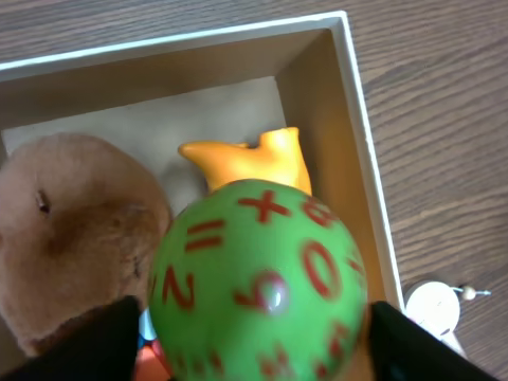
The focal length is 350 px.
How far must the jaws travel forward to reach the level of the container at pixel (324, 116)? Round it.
12 cm
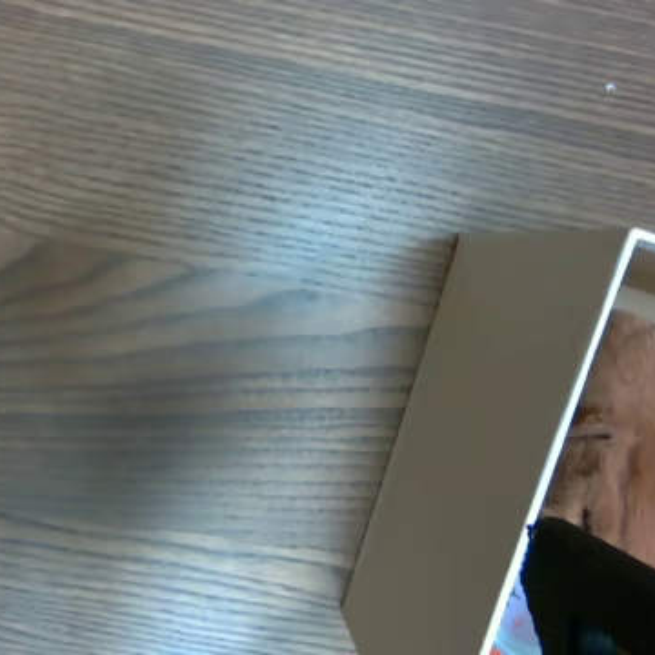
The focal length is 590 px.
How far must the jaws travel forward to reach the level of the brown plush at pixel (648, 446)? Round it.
7 cm
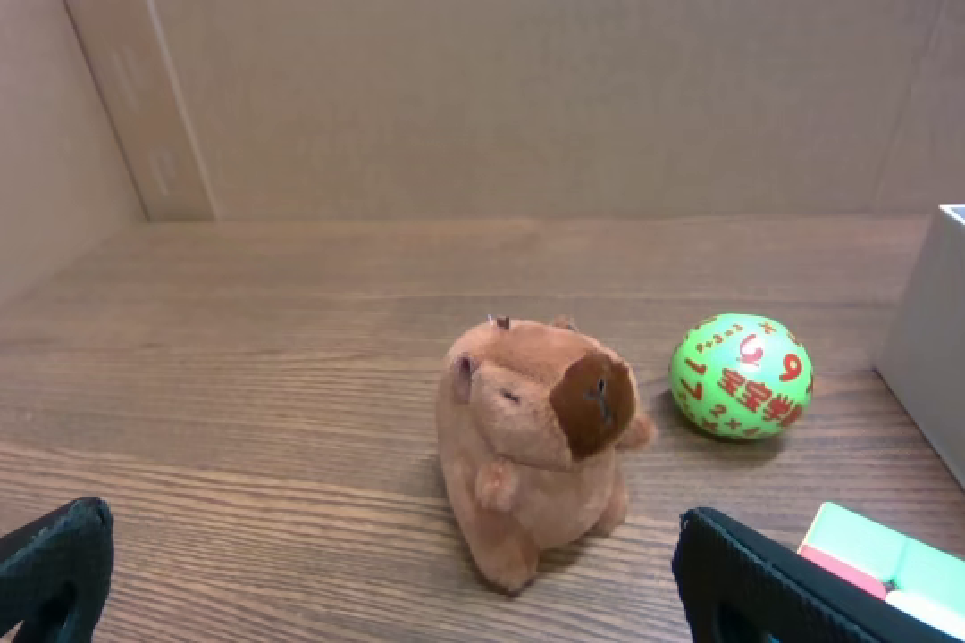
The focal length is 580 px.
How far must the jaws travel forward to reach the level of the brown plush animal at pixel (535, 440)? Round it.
10 cm
